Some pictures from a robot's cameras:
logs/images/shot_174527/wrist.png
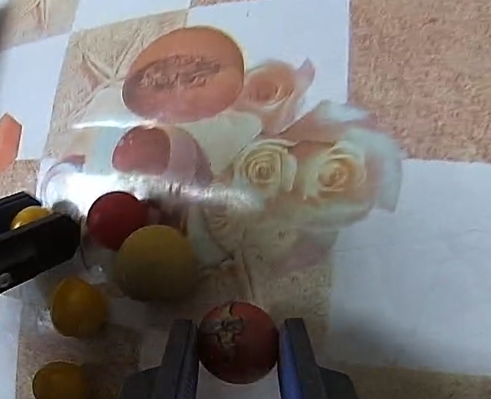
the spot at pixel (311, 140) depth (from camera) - 15.2 centimeters
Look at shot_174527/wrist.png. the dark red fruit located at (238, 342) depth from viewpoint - 11.0 centimeters
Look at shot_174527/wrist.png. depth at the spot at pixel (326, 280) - 14.2 centimeters
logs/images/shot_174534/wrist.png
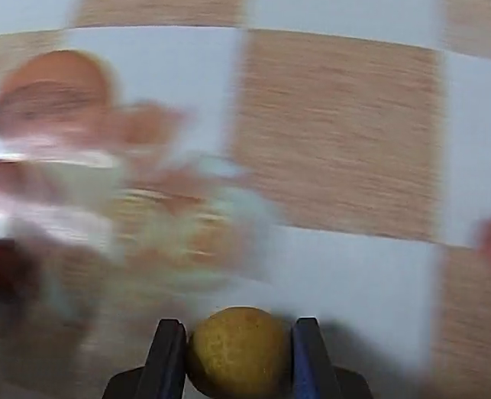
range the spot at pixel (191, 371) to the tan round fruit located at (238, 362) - 1.4 centimeters
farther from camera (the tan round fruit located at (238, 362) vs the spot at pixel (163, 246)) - the spot at pixel (163, 246)
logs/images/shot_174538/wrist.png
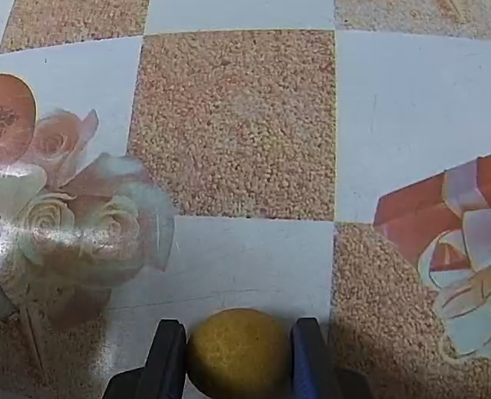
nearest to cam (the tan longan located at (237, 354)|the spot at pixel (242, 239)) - the tan longan located at (237, 354)
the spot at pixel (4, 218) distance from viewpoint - 14.9 centimeters
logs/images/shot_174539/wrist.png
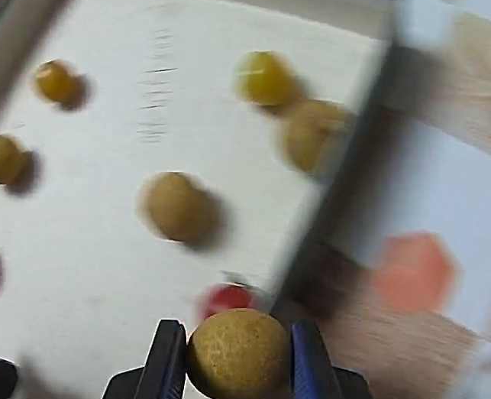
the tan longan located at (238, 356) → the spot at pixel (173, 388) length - 1.9 centimeters
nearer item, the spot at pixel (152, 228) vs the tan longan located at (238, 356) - the tan longan located at (238, 356)
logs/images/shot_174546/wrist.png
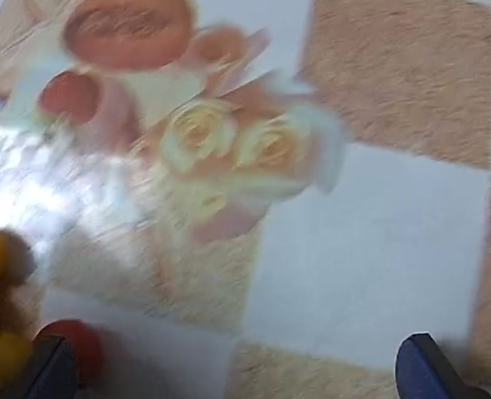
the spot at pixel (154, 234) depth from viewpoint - 14.1 centimeters
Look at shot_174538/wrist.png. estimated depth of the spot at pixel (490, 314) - 11.9 centimeters
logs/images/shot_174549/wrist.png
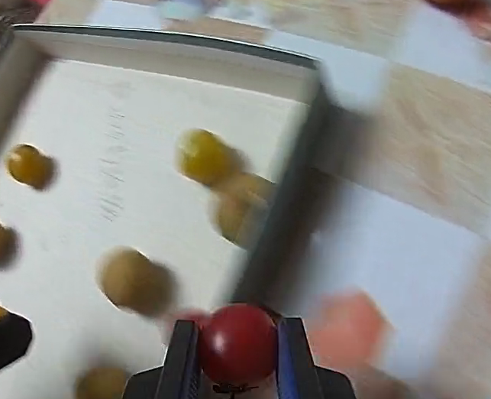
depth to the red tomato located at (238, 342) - 11.3 centimeters
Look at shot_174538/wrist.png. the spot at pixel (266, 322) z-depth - 10.9 centimeters
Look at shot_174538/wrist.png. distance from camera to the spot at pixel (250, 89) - 14.6 centimeters
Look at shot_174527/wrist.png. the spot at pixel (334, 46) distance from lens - 15.6 centimeters
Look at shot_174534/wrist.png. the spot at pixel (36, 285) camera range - 13.8 centimeters
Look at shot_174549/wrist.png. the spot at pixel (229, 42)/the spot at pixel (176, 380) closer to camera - the spot at pixel (176, 380)
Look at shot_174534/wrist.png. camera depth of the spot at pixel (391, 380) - 12.1 centimeters
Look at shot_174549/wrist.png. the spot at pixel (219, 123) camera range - 22.2 centimeters
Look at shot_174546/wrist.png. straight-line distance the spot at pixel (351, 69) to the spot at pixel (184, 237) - 7.4 centimeters
